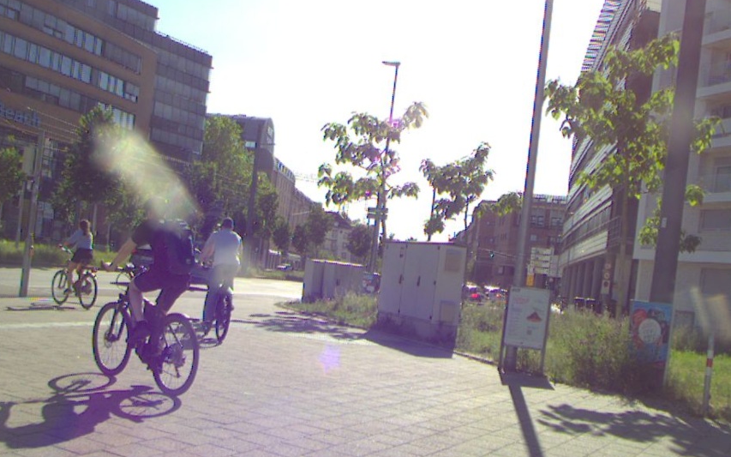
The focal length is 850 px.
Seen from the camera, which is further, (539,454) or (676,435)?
(676,435)

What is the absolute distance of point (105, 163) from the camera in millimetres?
35180

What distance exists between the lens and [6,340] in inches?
401

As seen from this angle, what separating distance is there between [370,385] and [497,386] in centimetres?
207

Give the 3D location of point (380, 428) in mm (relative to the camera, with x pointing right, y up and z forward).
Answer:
(130, -1656, 7220)

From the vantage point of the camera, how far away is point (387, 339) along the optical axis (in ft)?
53.1

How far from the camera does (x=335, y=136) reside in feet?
79.0

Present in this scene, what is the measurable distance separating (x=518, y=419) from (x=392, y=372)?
304cm

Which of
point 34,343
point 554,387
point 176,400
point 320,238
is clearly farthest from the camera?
point 320,238

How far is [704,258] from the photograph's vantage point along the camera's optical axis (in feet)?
148

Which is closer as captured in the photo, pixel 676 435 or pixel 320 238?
pixel 676 435

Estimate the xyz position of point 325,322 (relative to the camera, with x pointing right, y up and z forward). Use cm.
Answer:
(-94, -207, 1919)

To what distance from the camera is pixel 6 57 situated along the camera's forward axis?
78191mm

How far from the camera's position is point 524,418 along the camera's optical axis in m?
8.60

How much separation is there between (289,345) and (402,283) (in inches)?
189

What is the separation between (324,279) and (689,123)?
1589 cm

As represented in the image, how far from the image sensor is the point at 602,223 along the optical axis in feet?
194

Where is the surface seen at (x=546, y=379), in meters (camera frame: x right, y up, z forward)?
(2.62, -2.12, 12.32)

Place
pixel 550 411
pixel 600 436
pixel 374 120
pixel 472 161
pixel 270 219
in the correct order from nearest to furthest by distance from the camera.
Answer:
pixel 600 436
pixel 550 411
pixel 374 120
pixel 472 161
pixel 270 219

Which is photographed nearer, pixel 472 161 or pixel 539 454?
pixel 539 454

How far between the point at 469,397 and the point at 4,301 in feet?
35.8

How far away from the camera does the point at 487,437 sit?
7.29 m

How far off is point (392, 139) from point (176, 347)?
17113 mm
